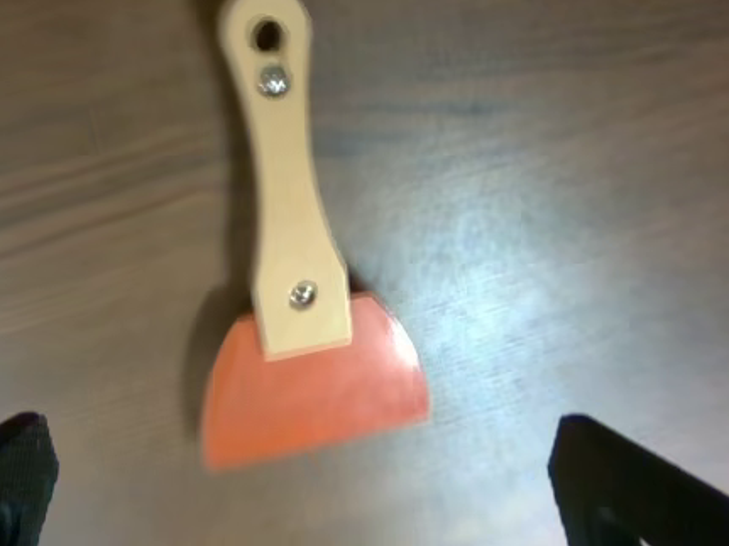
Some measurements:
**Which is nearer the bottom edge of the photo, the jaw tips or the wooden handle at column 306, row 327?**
the jaw tips

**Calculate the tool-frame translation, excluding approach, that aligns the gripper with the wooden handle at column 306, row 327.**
right 2 millimeters, down 43 millimeters

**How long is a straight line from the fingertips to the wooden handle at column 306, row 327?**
111 millimeters

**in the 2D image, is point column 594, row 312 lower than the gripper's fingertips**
no

